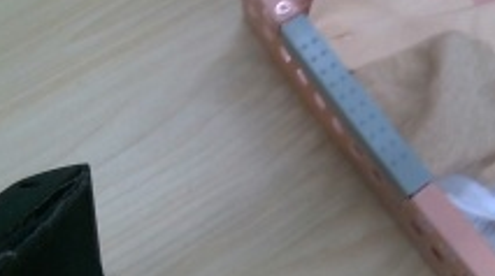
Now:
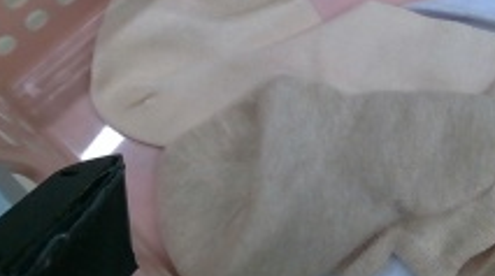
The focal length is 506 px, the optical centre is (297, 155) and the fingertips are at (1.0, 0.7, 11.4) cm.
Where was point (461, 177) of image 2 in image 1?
out of view
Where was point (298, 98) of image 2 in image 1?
[465, 46]
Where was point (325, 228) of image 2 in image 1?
[480, 131]
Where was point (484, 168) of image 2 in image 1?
out of view
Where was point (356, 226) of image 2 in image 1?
out of view
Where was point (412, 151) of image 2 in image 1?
out of view
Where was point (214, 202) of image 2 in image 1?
[391, 110]
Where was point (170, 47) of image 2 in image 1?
[366, 3]
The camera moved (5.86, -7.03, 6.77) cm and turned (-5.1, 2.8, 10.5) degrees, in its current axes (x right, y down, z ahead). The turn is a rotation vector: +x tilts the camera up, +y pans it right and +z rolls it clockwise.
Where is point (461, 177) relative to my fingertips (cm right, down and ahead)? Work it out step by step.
Same point in image 1: out of view, so can't triangulate
Depth by eye ≈ 17.2 cm
Right of the camera = (x − centre x) × depth / focal length = (461 − 297) × 17.2 / 506 = 5.6 cm
Down from the camera = (y − centre y) × depth / focal length = (177 − 155) × 17.2 / 506 = 0.7 cm
Offset = (right, down, depth) − fingertips = (5.6, 0.7, 17.2) − (1.0, 0.7, 11.4) = (4.6, 0.0, 5.8) cm
Would the fingertips close on that exact spot? no
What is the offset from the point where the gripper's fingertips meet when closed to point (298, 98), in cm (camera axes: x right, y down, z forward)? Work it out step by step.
Same point in image 1: (465, 46)
Lens distortion: small
With the camera's turn undone = (465, 46) rotated by (5.1, -2.8, -10.5) degrees = (415, -27)
Parallax in y = -27 − 98 = -125 px
Pixels from centre = -27 − 155 = -182 px
Depth = (focal length × move down − pixels from centre × move ahead) / parallax = (506 × (-7.03) − (-182) × 6.77) / (-125) = (-3557.18 − (-1232.14)) / (-125) = -2325.04 / (-125) = 18.6 cm
Right of the camera = (x − centre x) × depth / focal length = (298 − 297) × 18.6 / 506 = 0.0 cm
Down from the camera = (y − centre y) × depth / focal length = (98 − 155) × 18.6 / 506 = -2.1 cm
Offset = (right, down, depth) − fingertips = (0.0, -2.1, 18.6) − (1.0, 0.7, 11.4) = (-1.0, -2.8, 7.2) cm
Would the fingertips close on that exact spot? no
